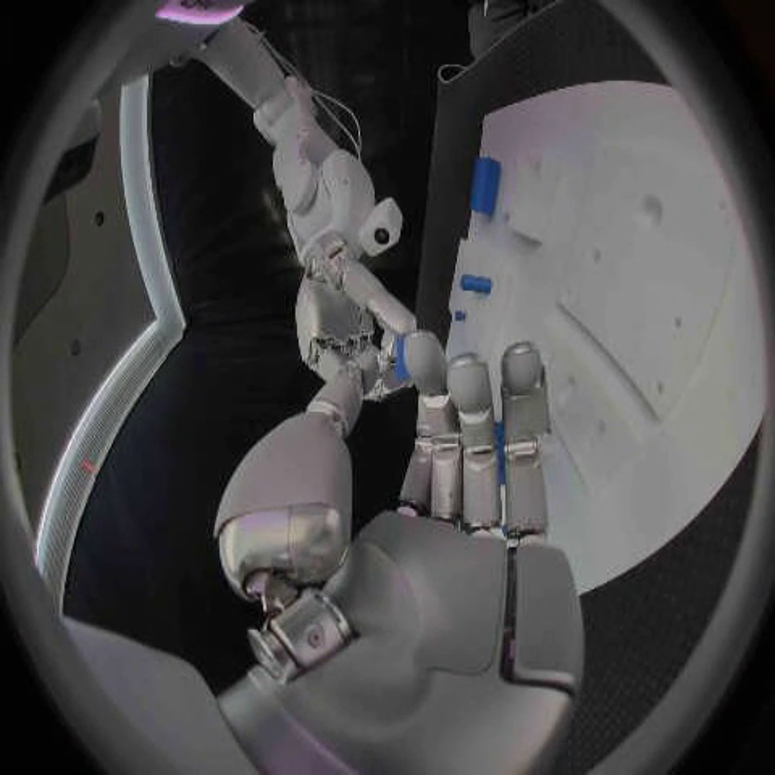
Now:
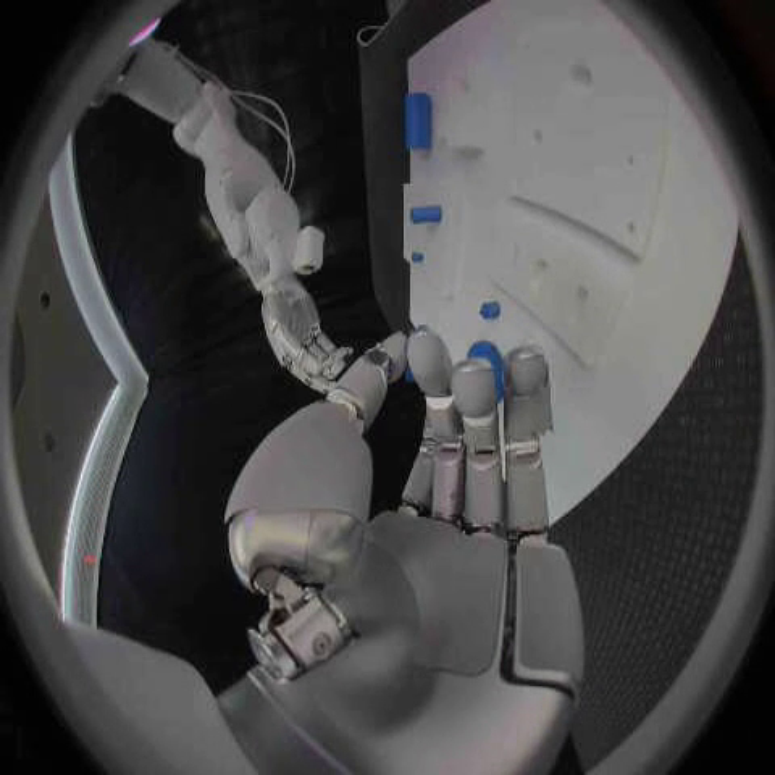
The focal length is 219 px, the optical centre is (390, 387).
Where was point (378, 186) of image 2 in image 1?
[436, 226]
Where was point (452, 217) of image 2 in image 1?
[501, 296]
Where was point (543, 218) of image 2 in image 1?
[583, 339]
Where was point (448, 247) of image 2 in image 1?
[490, 322]
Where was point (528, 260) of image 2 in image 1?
[560, 372]
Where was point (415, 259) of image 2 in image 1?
[458, 317]
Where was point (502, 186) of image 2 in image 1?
[553, 289]
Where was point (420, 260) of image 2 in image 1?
[462, 320]
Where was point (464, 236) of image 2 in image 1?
[507, 318]
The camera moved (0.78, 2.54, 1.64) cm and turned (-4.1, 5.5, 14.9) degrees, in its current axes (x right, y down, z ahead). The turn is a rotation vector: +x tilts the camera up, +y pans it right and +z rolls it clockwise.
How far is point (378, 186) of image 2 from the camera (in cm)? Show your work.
Same point in image 1: (436, 226)
Lens distortion: too large to triangulate
Depth by eye ≈ 46.0 cm
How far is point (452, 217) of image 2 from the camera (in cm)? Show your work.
Same point in image 1: (501, 296)
Lens distortion: too large to triangulate
Depth by eye ≈ 21.5 cm
